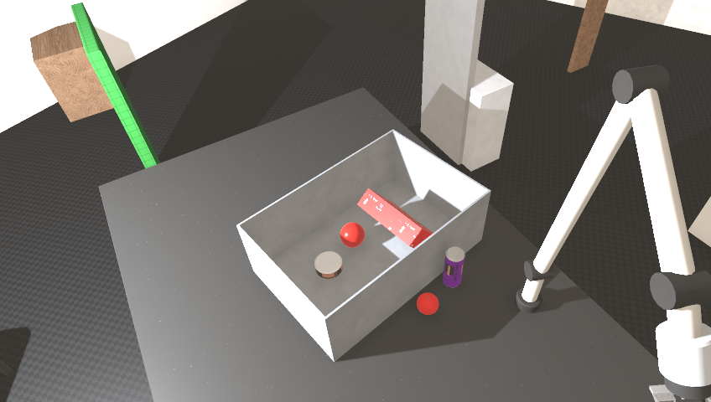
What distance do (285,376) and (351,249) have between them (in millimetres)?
442

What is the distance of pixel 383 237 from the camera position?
60.84 inches

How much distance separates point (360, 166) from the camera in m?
1.558

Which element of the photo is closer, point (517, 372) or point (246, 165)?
point (517, 372)

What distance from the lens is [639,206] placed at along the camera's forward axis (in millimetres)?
2502

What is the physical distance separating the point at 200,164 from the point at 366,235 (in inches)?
29.57

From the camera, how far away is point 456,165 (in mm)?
2811

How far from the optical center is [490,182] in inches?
106.04

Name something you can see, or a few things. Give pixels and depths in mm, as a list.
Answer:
- box (394, 219): 1391 mm
- can (329, 265): 1441 mm

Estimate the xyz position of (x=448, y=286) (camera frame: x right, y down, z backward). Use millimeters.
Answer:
(272, 250, -1399)

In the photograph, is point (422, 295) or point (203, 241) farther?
point (203, 241)

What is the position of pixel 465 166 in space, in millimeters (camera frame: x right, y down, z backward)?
(641, -202, -2789)

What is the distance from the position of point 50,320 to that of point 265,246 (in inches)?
58.34

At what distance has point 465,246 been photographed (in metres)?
1.456

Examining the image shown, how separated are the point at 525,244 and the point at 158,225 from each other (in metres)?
1.216

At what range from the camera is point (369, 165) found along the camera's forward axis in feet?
5.213

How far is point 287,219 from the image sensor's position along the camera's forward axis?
4.778 ft

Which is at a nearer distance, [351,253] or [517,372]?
[517,372]
